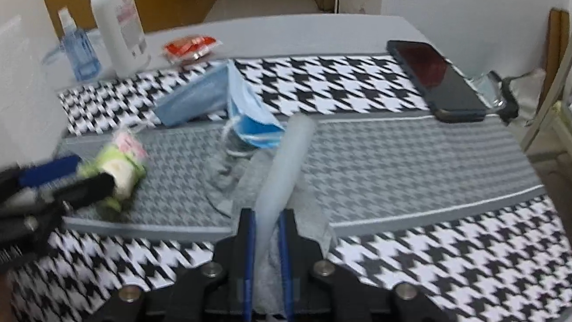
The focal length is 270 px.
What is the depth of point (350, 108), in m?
0.26
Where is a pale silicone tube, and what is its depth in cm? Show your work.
Position in the image: (279, 185)
Edge pixels: (264, 183), (291, 194)
Apparent size = √((291 - 264)² + (194 - 183)²) = 29 px
Real size ≈ 1.4 cm
Depth = focal length · real size / apparent size = 270 · 1.4 / 29 = 13.0 cm
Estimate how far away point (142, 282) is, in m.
0.15
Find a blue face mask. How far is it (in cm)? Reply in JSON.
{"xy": [215, 94], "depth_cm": 25.1}
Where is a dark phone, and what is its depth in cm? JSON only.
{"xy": [447, 94], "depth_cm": 24.7}
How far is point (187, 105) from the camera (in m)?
0.25
